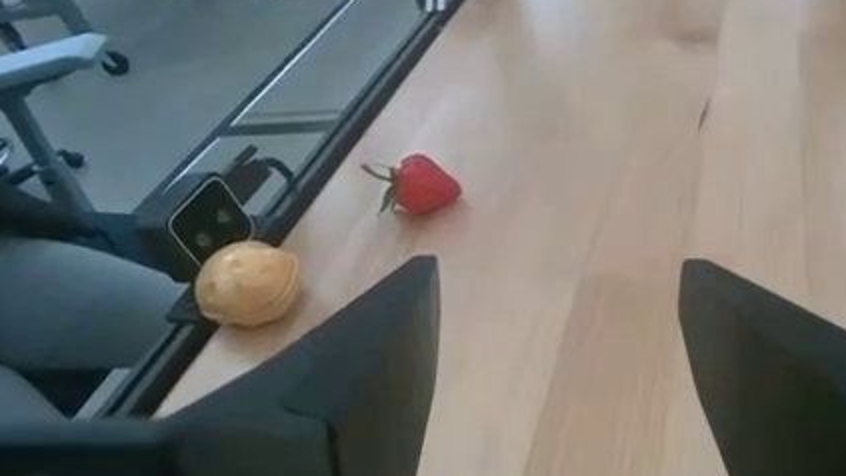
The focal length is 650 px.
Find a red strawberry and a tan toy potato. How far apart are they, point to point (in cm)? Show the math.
Red strawberry: pixel (425, 189), depth ≈ 35.9 cm
Tan toy potato: pixel (249, 283), depth ≈ 31.5 cm
Difference in the image plane ≈ 9.3 cm
Depth difference = 35.9 - 31.5 = 4.4 cm
Total distance = sqrt(difference in the image plane^2 + depth difference^2) = sqrt(9.3^2 + 4.4^2) = 10.3 cm
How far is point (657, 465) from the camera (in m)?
0.226
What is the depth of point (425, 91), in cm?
49.4
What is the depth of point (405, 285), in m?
0.089
